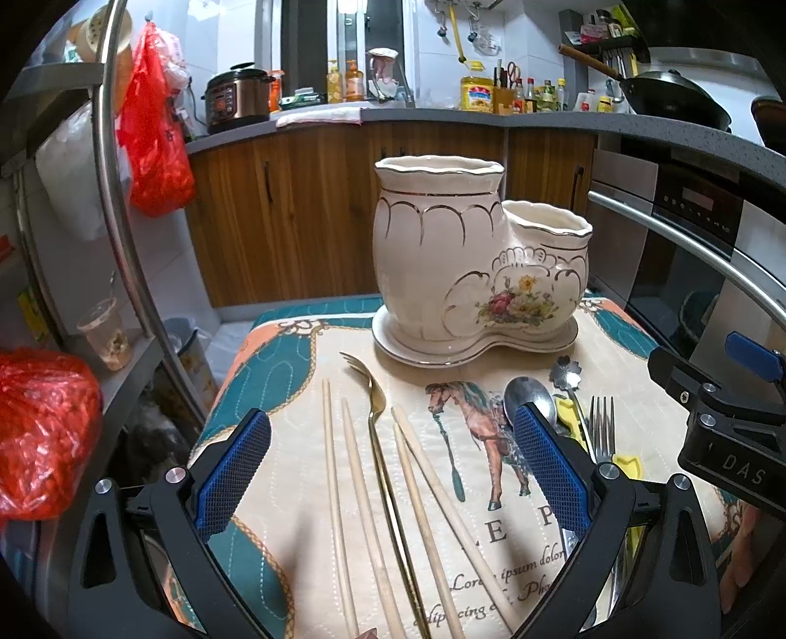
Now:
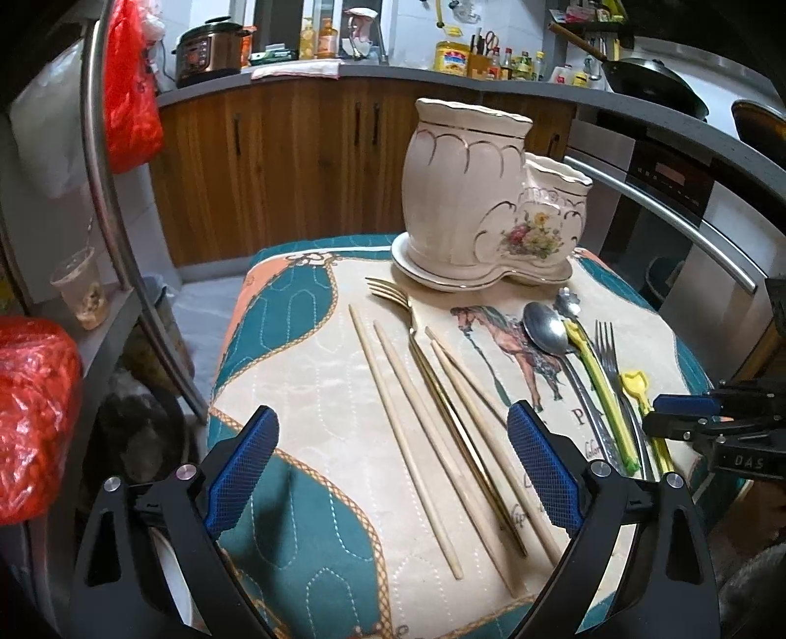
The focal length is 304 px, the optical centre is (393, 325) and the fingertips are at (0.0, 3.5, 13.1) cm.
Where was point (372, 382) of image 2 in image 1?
[324, 463]
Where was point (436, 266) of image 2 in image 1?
[412, 341]
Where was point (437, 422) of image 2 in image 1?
[376, 510]
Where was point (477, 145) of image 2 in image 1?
[433, 211]
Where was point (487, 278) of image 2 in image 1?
[469, 351]
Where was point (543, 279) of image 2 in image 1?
[538, 348]
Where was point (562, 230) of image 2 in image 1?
[554, 293]
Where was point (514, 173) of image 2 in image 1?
[483, 237]
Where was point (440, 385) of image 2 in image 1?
[385, 473]
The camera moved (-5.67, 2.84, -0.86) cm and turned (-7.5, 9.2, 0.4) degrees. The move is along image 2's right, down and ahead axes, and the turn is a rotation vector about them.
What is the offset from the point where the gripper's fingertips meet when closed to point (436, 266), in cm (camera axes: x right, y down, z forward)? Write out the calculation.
Same point in image 1: (412, 341)
Lens distortion: small
Without the rotation = (412, 341) rotated by (7.5, -9.2, -0.4) degrees = (363, 301)
Parallax in x = 363 - 436 = -73 px
Pixels from centre = 363 - 393 = -30 px
Depth = (focal length * move right - pixels from centre * move ahead) / parallax = (304 * (-5.67) - (-30) * (-0.86)) / (-73) = (-1723.68 - 25.8) / (-73) = -1749.48 / (-73) = 24.0 cm
Right of the camera = (x - centre x) * depth / focal length = (436 - 393) * 24.0 / 304 = 3.4 cm
Down from the camera = (y - centre y) * depth / focal length = (266 - 325) * 24.0 / 304 = -4.7 cm
Offset = (right, down, depth) - fingertips = (3.4, -4.7, 24.0) - (0.0, 3.5, 13.1) = (3.4, -8.2, 10.9) cm
Would the fingertips close on that exact spot? no
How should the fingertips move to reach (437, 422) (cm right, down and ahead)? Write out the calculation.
Same point in image 1: (376, 510)
Lens distortion: significant, but it mostly cancels in the depth
Without the rotation = (376, 510) rotated by (7.5, -9.2, -0.4) degrees = (330, 463)
Parallax in x = 330 - 437 = -107 px
Pixels from centre = 330 - 393 = -63 px
Depth = (focal length * move right - pixels from centre * move ahead) / parallax = (304 * (-5.67) - (-63) * (-0.86)) / (-107) = (-1723.68 - 54.18) / (-107) = -1777.86 / (-107) = 16.6 cm
Right of the camera: about 2.5 cm
Down from the camera: about 5.5 cm
Offset = (right, down, depth) - fingertips = (2.5, 5.5, 16.6) - (0.0, 3.5, 13.1) = (2.5, 2.0, 3.5) cm
Would the fingertips close on that exact spot? no
